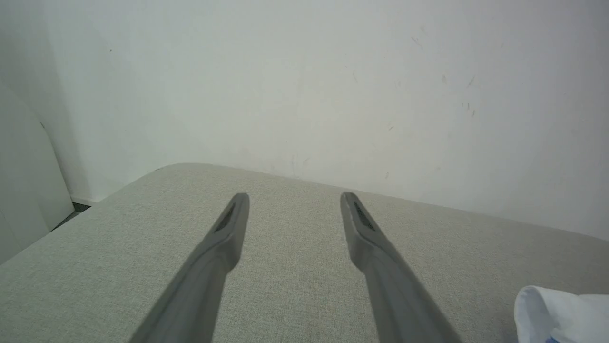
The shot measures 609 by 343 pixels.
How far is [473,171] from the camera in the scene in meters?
0.613

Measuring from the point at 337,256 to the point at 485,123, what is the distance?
0.528 metres

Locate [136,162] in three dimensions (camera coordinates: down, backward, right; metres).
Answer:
(-0.012, -0.778, -0.556)

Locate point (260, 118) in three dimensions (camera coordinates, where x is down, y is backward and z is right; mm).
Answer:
(-130, -642, -112)

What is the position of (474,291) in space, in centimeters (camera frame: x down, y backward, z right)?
(15.1, -27.0, 20.8)

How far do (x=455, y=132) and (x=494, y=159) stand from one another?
13.4 cm

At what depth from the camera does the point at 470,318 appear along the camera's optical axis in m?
0.237

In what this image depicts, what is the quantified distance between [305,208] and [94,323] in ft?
0.943

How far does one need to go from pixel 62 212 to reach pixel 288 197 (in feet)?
3.398

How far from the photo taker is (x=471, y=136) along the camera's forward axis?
0.574 metres

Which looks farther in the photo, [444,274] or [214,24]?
[214,24]

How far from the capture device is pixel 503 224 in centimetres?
43.8

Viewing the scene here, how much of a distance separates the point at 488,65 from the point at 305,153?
1.578 feet

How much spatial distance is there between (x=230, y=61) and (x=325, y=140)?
12.52 inches

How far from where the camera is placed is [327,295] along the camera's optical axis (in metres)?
0.248

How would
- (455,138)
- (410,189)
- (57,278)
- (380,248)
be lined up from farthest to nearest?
1. (410,189)
2. (455,138)
3. (57,278)
4. (380,248)

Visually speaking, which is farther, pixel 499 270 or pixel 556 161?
pixel 556 161

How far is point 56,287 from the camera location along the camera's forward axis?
22.3 centimetres

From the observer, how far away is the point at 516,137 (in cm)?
55.8

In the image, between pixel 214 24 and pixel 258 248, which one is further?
pixel 214 24

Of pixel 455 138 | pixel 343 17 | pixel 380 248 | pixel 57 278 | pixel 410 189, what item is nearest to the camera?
pixel 380 248

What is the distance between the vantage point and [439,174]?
63.1 cm

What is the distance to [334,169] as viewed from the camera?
2.207 feet
